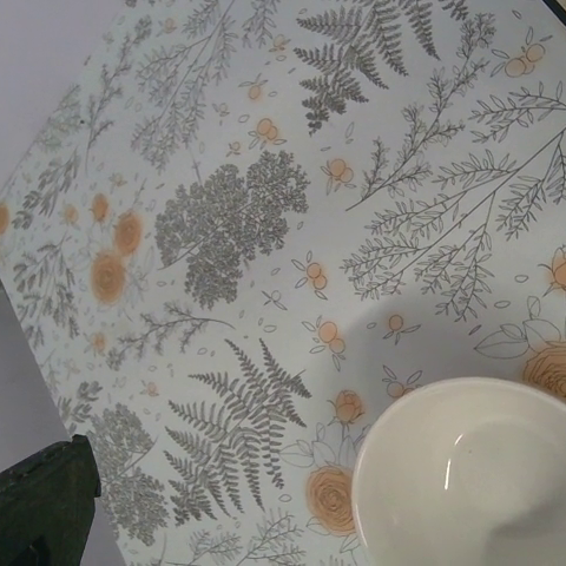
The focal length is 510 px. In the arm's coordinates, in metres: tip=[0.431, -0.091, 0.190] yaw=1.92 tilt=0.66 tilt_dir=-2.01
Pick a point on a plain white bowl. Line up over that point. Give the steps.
Plain white bowl: at (464, 468)
Spot straight below the gripper: (480, 371)
Gap right in the image ≈ -0.019 m
Gap up in the image ≈ -0.056 m
Image right, in the arm's axes = (cos(yaw), sin(yaw)) = (cos(1.92), sin(1.92)) = (-0.342, 0.940)
Image up, in the arm's axes = (-sin(yaw), cos(yaw)) = (-0.940, -0.342)
Move = gap right × image right + gap up × image up = -0.019 × (-0.342, 0.940) + (-0.056) × (-0.940, -0.342) = (0.059, 0.001) m
Target = tip + move = (0.431, -0.091) + (0.059, 0.001) = (0.490, -0.090) m
Length of the move = √(0.059² + 0.001²) = 0.059 m
Lined up before moving (within 0.02 m)? 0.059 ≥ 0.02, so no
